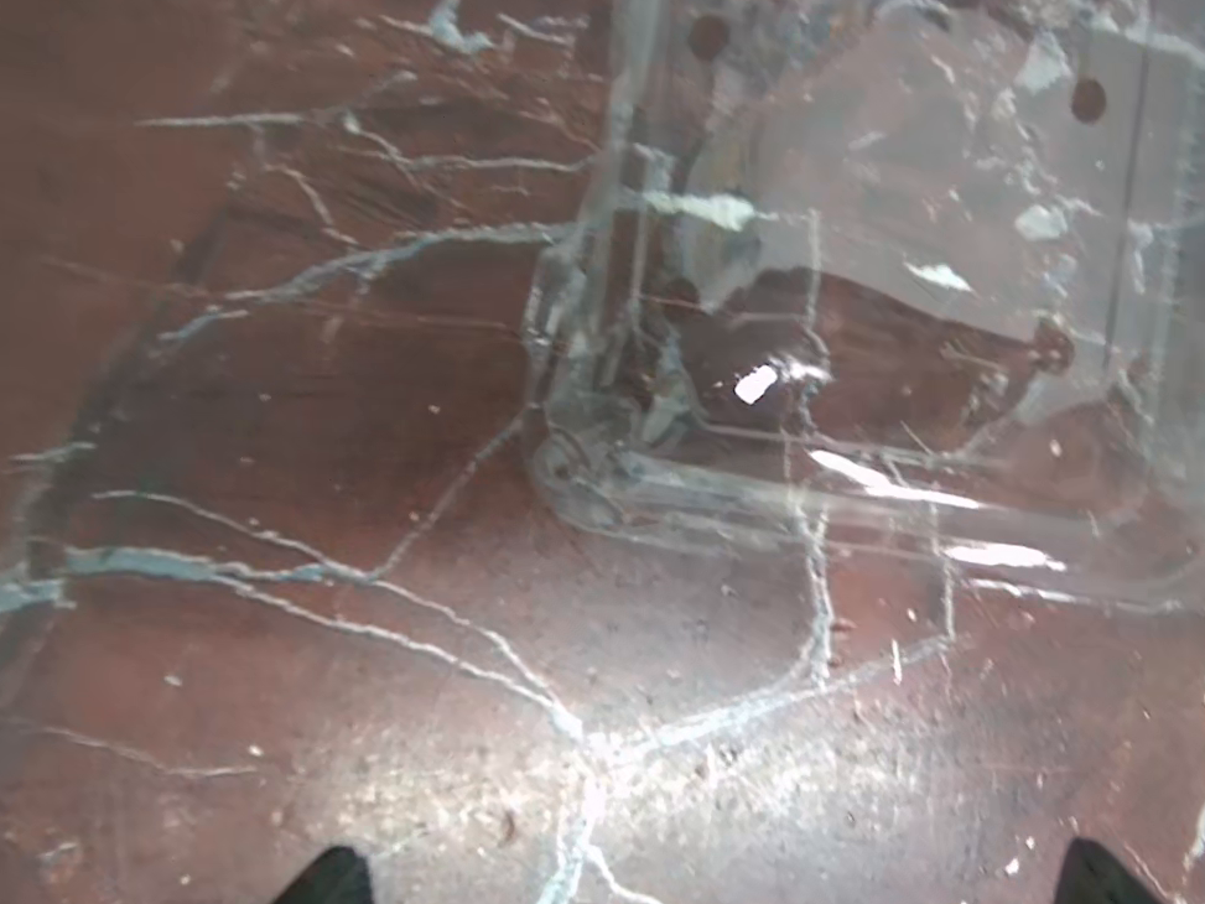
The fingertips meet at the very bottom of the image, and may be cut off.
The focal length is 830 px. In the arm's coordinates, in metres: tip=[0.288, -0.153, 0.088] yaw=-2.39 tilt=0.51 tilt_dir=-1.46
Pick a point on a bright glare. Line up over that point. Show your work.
Bright glare: pixel (590, 772)
Spot straight below the gripper: (591, 656)
Offset right in the image ≈ -0.001 m
Offset up in the image ≈ -0.022 m
Image right, in the arm's axes = (cos(yaw), sin(yaw)) = (cos(-2.39), sin(-2.39)) = (-0.731, -0.683)
Image up, in the arm's axes = (-sin(yaw), cos(yaw)) = (0.683, -0.731)
Move = offset right × image right + offset up × image up = -0.001 × (-0.731, -0.683) + (-0.022) × (0.683, -0.731) = (-0.014, 0.017) m
New position = tip + move = (0.288, -0.153) + (-0.014, 0.017) = (0.274, -0.136) m
Length of the move = √((-0.014)² + 0.017²) = 0.022 m
Lined up before the move (within 0.02 m)? 0.022 ≥ 0.02, so no
